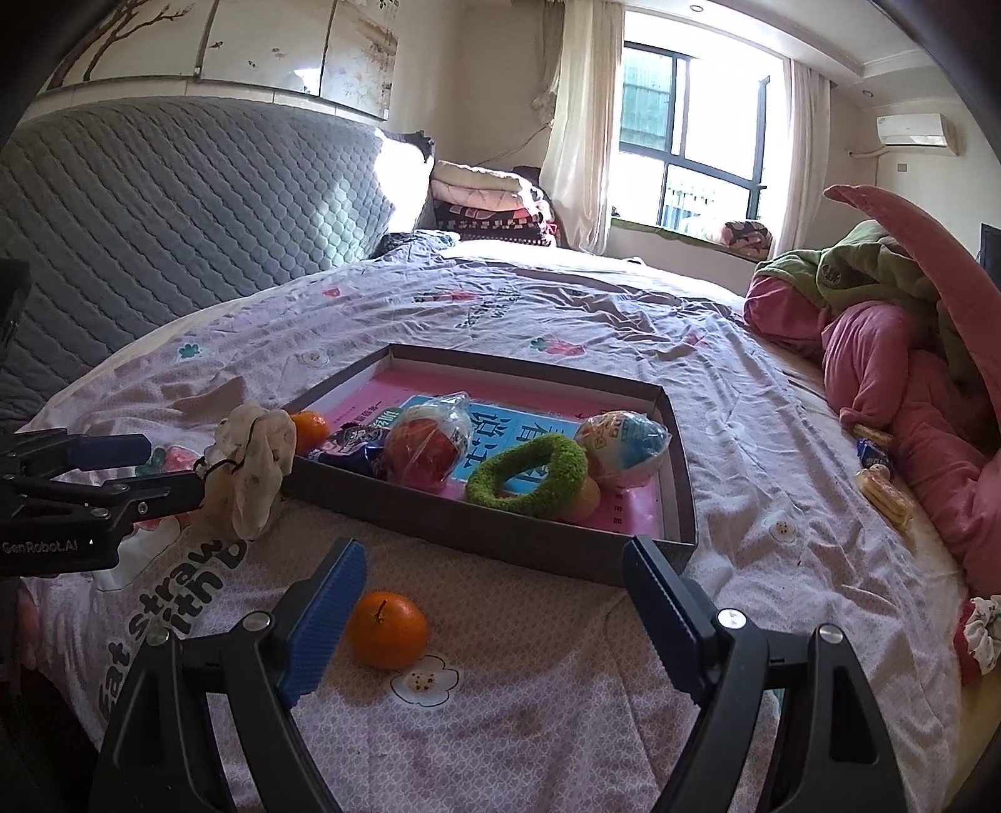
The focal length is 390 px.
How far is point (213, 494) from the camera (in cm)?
16.9
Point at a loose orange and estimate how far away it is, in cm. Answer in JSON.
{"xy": [388, 630], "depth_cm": 14.5}
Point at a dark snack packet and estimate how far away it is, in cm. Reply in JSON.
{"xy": [351, 441], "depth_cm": 24.4}
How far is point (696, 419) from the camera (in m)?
0.364
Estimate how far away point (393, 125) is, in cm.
144.4
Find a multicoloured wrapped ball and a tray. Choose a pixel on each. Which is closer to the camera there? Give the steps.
Multicoloured wrapped ball: at (623, 444), depth: about 22.0 cm
Tray: at (501, 532), depth: about 19.4 cm
Comparison: 19.4 < 22.0
Closer: tray
